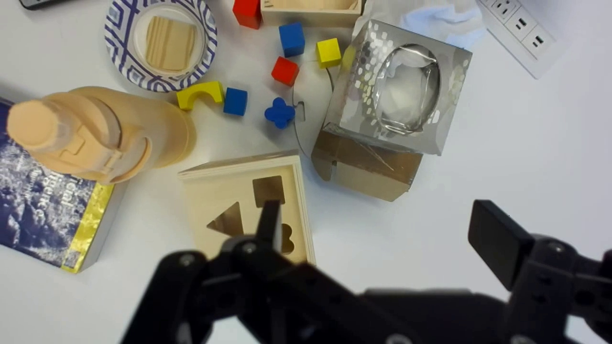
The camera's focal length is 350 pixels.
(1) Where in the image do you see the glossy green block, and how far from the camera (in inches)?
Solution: There isn't a glossy green block in this view.
(2) Do you have the yellow arch in sight? Return a boolean.
Solution: true
(3) What depth would a depth sensor at the camera report for point (20, 233)?
Solution: 18.7 inches
(4) What is the distance between point (391, 266) and point (298, 253), measured point to point?
Solution: 8.1 inches
(5) At which pixel can you see a grey tissue box, and how far away, in inches?
Solution: (407, 91), 14.3 inches
